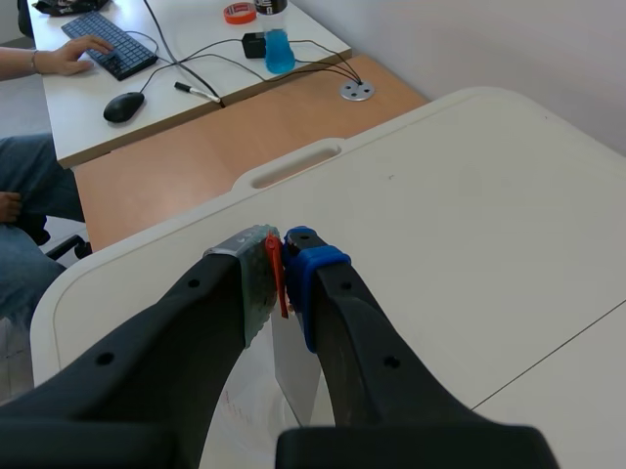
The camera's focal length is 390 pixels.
width of the mouse:
0.053 m
the mouse-the keyboard closer to camera:
the mouse
measured depth of the bottle:
0.867 m
